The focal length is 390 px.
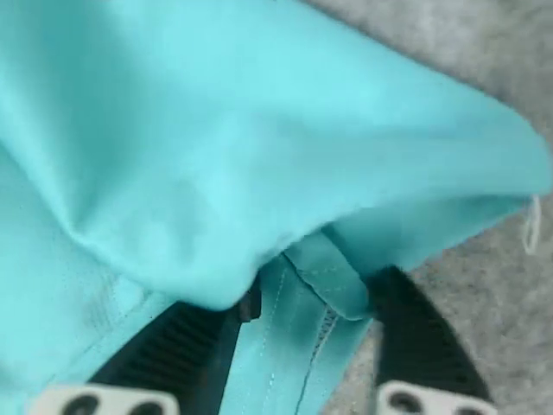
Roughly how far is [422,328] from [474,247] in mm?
47

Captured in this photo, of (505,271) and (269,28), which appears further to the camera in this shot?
(505,271)

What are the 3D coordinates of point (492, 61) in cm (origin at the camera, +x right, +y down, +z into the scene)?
(5.7, -4.0, 10.6)

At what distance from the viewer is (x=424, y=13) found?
0.333 ft

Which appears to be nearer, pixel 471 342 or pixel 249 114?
pixel 249 114

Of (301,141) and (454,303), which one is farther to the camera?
(454,303)

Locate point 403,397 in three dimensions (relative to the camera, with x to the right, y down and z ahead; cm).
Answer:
(2.3, 3.6, 7.5)

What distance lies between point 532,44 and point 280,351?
119 millimetres

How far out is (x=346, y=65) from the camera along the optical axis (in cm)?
10.3

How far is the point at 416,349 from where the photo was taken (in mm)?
89

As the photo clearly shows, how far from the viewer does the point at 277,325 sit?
13.1 centimetres

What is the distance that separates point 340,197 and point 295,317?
46 millimetres

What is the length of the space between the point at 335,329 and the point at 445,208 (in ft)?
0.172

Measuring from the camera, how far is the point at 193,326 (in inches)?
3.86

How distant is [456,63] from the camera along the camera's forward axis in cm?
10.6

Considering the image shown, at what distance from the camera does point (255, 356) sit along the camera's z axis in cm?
13.6

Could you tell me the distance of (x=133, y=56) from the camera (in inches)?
4.20

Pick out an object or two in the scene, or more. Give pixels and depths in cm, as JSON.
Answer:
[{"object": "teal shirt", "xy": [260, 156], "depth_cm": 11.1}]
